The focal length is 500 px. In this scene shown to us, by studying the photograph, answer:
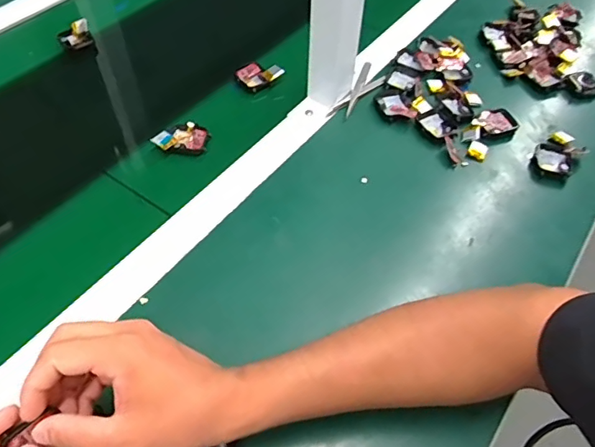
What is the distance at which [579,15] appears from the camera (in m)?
0.668

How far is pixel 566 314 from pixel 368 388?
5.63 inches

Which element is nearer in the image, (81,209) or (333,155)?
(81,209)

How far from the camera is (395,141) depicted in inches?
21.52

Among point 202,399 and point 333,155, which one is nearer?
point 202,399

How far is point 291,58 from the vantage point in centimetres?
65.1

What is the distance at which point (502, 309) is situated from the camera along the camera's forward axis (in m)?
0.342

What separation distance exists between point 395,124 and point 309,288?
0.224m

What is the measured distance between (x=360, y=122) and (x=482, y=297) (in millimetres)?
270

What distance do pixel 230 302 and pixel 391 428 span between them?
0.168 meters

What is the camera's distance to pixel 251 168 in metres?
0.525

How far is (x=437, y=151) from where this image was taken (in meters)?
0.539

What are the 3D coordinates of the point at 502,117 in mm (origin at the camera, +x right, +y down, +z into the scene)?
(231, -119, 554)

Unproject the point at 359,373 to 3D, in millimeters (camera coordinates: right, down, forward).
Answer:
(42, 101, 335)

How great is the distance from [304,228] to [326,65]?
190 millimetres

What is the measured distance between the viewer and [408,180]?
52.2 centimetres

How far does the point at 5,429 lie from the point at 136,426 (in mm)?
81

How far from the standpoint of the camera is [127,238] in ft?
1.573

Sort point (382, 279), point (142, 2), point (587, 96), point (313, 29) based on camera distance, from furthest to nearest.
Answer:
point (142, 2) > point (587, 96) > point (313, 29) > point (382, 279)

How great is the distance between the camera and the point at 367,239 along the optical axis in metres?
0.479

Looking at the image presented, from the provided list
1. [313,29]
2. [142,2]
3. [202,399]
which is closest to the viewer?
[202,399]

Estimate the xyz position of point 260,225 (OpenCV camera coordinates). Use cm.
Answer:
(-3.6, 0.2, 47.8)
